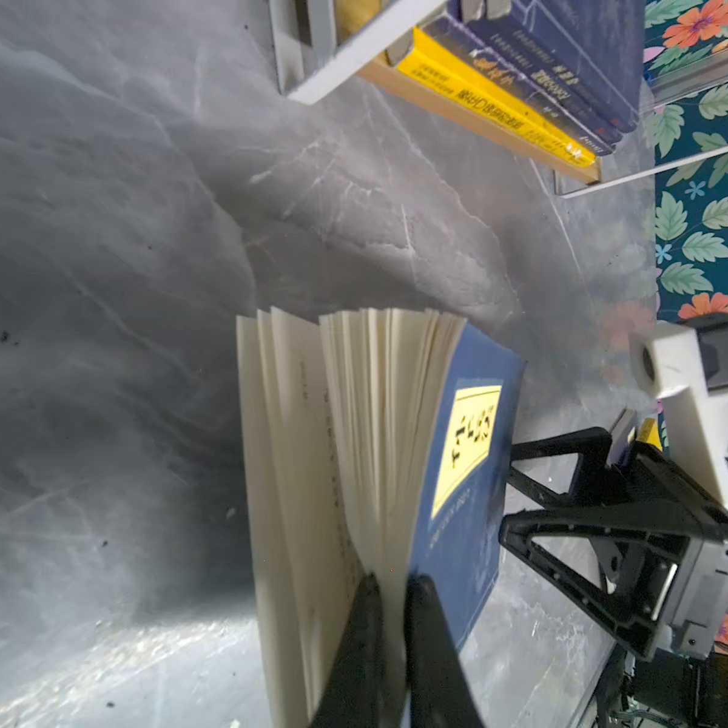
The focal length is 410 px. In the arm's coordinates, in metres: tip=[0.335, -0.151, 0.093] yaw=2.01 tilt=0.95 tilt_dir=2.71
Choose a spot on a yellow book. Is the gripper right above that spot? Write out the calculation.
Yellow book: pixel (426, 64)
Going straight down, the gripper lands at: (232, 531)
Gap right in the image ≈ 0.043 m
Gap up in the image ≈ 0.163 m
Image right, in the arm's axes = (cos(yaw), sin(yaw)) = (cos(2.01), sin(2.01)) = (-0.425, 0.905)
Image up, in the arm's axes = (-sin(yaw), cos(yaw)) = (-0.905, -0.425)
Move = gap right × image right + gap up × image up = 0.043 × (-0.425, 0.905) + 0.163 × (-0.905, -0.425) = (-0.166, -0.030) m
Goal = tip + move = (0.335, -0.151) + (-0.166, -0.030) = (0.169, -0.181) m
Length of the move = √((-0.166)² + (-0.030)²) = 0.169 m
Lined up (within 0.02 m)? 0.169 ≥ 0.02, so no
